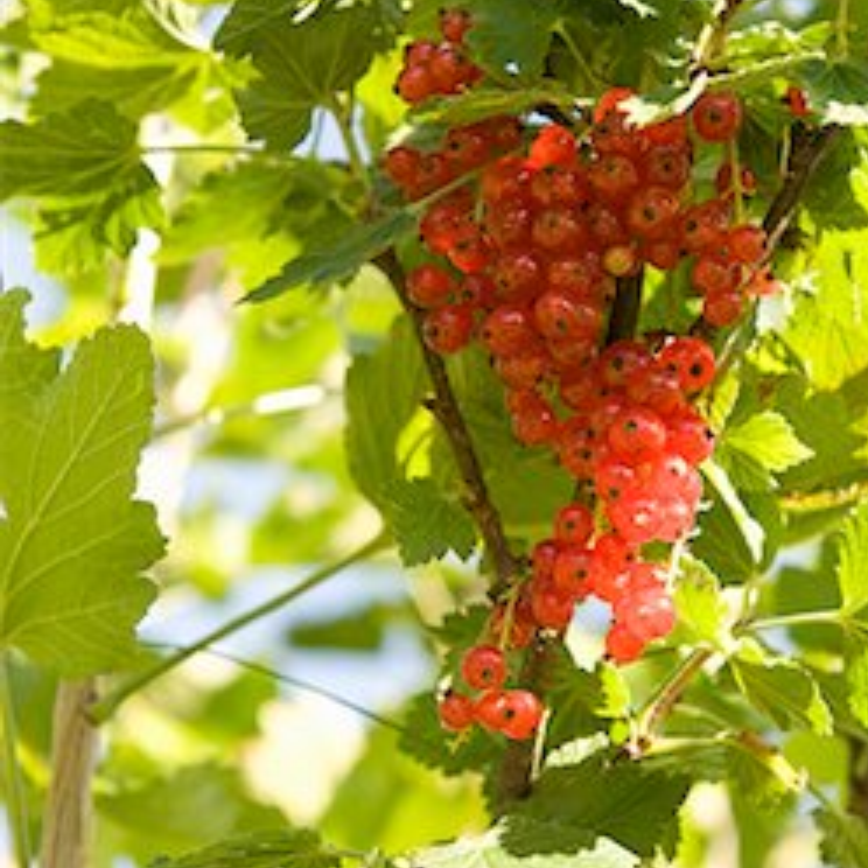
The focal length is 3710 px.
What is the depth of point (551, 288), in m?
0.66
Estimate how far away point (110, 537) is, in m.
0.69
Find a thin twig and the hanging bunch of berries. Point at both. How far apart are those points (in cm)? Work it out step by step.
Thin twig: pixel (456, 435), depth ≈ 68.1 cm
Hanging bunch of berries: pixel (554, 334), depth ≈ 65.6 cm
Difference across the image ≈ 2.6 cm
Depth difference = 68.1 − 65.6 = 2.5 cm
Straight-line distance = √(difference across the image² + depth difference²) = √(2.6² + 2.5²) = 3.6 cm
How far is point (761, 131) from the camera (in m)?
0.69
